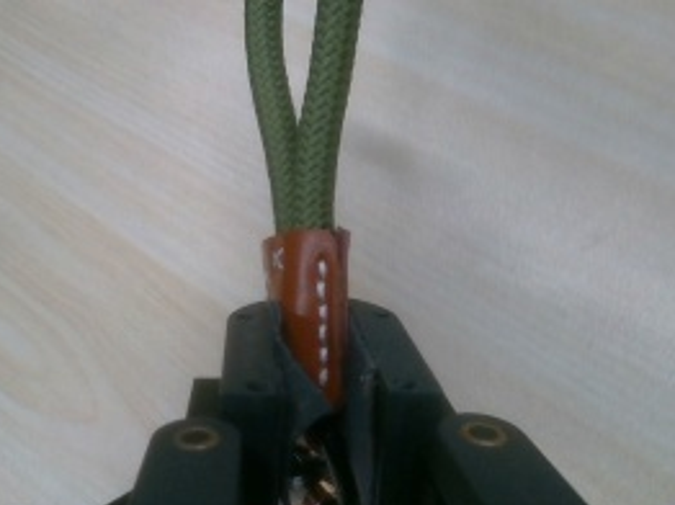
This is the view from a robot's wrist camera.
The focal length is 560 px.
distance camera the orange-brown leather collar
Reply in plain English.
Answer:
That's 8.9 cm.
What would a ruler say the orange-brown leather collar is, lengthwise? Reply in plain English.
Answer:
Roughly 2.2 cm at its longest.
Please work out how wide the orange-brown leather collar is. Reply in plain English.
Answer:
I'd put it at 1.0 cm.
